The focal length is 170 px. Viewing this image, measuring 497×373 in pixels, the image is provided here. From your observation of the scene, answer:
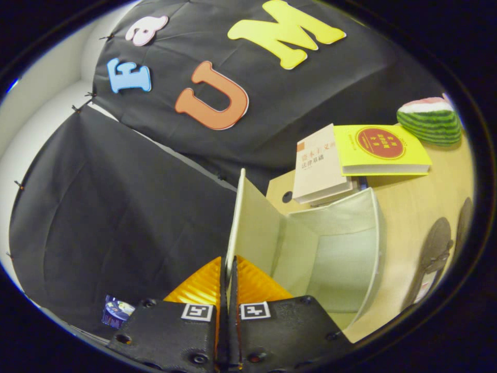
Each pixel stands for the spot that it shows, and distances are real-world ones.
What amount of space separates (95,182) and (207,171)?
71.1 centimetres

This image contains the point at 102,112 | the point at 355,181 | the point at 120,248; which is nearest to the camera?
the point at 355,181

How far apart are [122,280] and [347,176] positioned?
1033 millimetres

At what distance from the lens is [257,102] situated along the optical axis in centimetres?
63.0

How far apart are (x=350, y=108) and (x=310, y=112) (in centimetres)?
19.1

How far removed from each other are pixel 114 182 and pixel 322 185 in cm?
95.9

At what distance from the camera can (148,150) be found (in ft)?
2.848

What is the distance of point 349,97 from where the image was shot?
0.473 metres

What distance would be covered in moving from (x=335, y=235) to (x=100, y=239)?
0.985m

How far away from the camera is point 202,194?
3.108 ft

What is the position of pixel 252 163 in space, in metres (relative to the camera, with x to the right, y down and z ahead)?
(0.023, -0.146, 0.920)

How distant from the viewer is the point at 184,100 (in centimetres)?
69.0

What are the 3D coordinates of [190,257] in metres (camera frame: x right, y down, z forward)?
(-0.298, 0.431, 0.774)

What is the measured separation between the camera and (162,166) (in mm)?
882

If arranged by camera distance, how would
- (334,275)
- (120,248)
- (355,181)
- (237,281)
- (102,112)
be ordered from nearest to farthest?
(237,281) → (334,275) → (355,181) → (120,248) → (102,112)

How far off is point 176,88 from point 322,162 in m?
0.765

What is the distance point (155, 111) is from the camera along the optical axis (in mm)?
763

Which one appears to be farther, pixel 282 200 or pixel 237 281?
pixel 282 200

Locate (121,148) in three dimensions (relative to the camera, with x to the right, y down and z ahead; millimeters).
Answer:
(-760, -272, 774)

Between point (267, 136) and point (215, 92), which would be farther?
point (267, 136)

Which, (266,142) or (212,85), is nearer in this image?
(212,85)

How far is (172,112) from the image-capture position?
76.2 centimetres

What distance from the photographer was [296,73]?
18.63 inches
